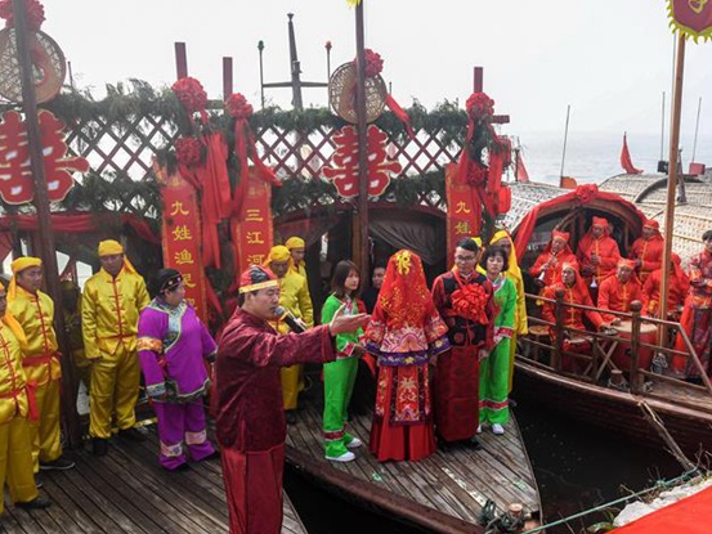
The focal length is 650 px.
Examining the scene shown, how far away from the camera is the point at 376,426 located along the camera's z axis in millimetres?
5846

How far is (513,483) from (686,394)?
2.96 m

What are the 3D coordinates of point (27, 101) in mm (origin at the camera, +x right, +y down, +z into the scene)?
(-2656, -1349, 5422)

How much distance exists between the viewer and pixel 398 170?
7805mm

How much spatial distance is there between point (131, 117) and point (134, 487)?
3381 millimetres

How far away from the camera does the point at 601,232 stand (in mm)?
9231

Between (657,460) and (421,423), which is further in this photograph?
(657,460)

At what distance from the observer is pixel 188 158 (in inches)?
256

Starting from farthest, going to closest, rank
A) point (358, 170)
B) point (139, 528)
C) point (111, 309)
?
point (358, 170), point (111, 309), point (139, 528)

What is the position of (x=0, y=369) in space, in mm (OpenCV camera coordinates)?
(-2501, 727, 4739)

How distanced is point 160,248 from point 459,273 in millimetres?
3127

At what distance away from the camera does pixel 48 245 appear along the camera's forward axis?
5676mm

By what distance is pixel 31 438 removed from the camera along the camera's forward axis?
548cm

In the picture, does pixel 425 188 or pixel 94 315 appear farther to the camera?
pixel 425 188

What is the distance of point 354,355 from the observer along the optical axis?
581cm

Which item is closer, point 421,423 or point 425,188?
point 421,423

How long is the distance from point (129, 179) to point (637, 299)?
629 centimetres

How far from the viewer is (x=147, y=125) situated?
21.3ft

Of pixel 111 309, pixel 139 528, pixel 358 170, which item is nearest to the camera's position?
pixel 139 528

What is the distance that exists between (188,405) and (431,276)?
3763mm

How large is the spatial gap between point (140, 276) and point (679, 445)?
5634 mm

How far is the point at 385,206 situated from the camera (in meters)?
7.84

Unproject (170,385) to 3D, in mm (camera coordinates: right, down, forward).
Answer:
(-1544, 991, 5532)
